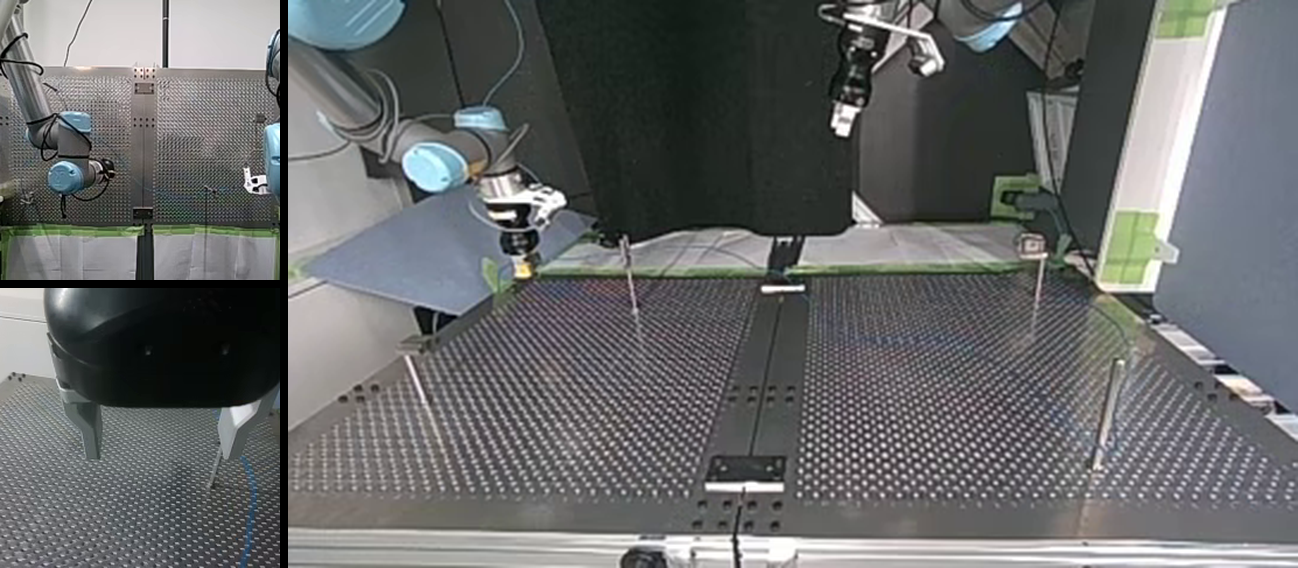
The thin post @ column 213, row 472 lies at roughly 71.7 centimeters from the camera.
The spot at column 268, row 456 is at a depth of 85.6 centimeters.
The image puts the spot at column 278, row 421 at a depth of 101.5 centimeters.
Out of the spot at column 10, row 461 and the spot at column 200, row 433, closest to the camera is the spot at column 10, row 461.
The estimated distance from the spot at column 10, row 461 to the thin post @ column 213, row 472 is 42.2 centimeters.
